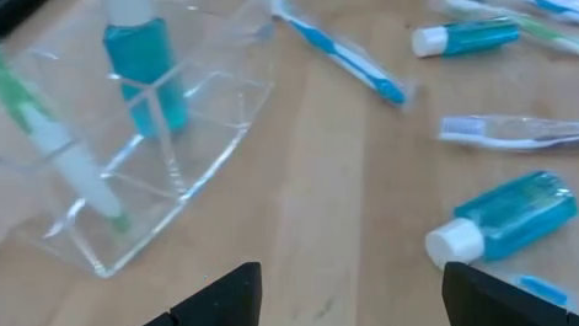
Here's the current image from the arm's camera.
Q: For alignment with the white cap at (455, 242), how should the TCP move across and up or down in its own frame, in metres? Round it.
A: The sideways and vertical offset from the gripper's axis to the white cap at (455, 242) is 0.06 m to the right and 0.03 m down.
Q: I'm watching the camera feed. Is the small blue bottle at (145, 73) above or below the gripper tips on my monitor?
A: The small blue bottle at (145, 73) appears above the gripper tips in the frame.
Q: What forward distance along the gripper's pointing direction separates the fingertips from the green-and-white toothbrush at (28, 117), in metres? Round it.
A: The gripper's remaining advance to be level with the green-and-white toothbrush at (28, 117) is 0.08 m.
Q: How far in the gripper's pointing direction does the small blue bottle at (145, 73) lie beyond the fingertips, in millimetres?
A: Counting only the direction the gripper points, the small blue bottle at (145, 73) is ahead of the jaw tips by 134 mm.
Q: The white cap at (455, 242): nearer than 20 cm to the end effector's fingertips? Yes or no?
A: Yes
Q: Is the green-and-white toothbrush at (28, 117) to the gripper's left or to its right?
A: Relative to the end effector, the green-and-white toothbrush at (28, 117) falls on the left.
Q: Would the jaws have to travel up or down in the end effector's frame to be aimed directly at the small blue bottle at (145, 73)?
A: To aim directly at the small blue bottle at (145, 73), the end effector must shift, in its own frame, up.
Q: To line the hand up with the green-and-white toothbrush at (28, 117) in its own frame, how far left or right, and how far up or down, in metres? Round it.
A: In the gripper's frame, pointing the fingers straight at the green-and-white toothbrush at (28, 117) calls for a shift of 0.13 m to the left and 0.03 m up.
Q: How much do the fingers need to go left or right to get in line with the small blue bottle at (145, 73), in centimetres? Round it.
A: In the left-right direction, the small blue bottle at (145, 73) is displaced from the claw by 10 cm to the left.
